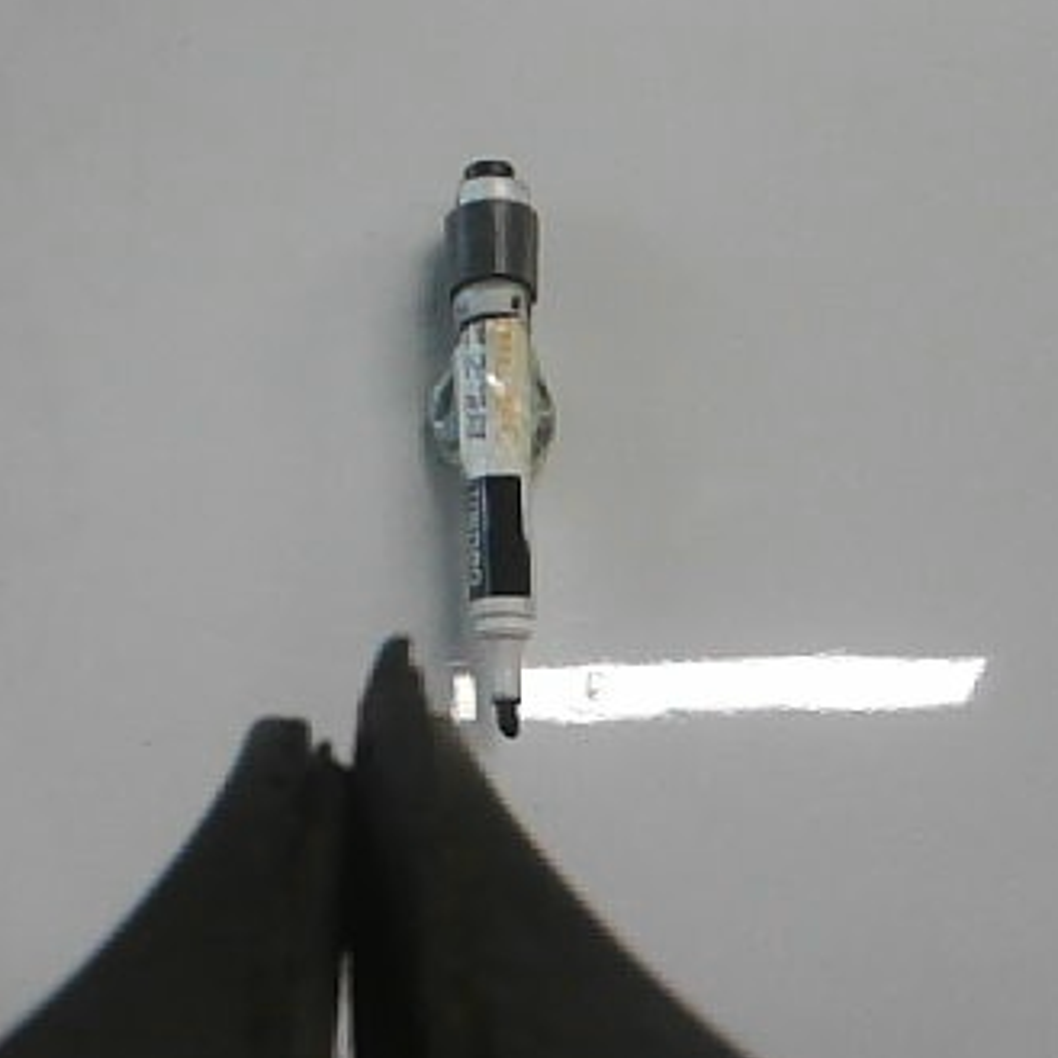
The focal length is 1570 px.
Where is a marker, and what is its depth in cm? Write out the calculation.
Pixel: (496, 419)
Edge pixels: (493, 162), (493, 709)
Size in the image = 709 - 162 = 547 px
True size ≈ 12.4 cm
Distance = focal length × true size / size in the image = 1570 × 12.4 / 547 = 35.6 cm
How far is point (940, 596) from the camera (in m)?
0.37
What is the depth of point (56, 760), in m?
0.37
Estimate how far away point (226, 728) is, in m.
0.37
